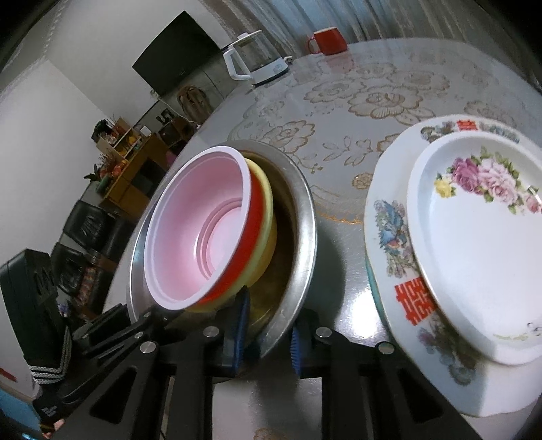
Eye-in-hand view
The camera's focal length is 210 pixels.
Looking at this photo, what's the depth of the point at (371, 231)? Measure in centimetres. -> around 9.6 centimetres
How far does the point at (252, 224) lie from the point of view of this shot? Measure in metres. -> around 0.103 metres
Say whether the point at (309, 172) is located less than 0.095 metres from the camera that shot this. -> no
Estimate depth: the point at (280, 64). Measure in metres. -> around 0.463 metres
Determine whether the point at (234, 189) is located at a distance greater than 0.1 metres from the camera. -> yes
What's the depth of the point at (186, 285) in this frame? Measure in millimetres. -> around 149 millimetres
